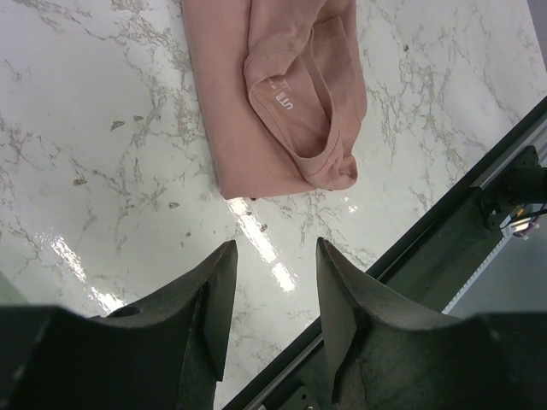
Q1. Would you say the pink cloth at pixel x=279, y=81 is less than 190 mm from the gripper's fingertips? Write 1 for yes and 0 for no.
A1. 0

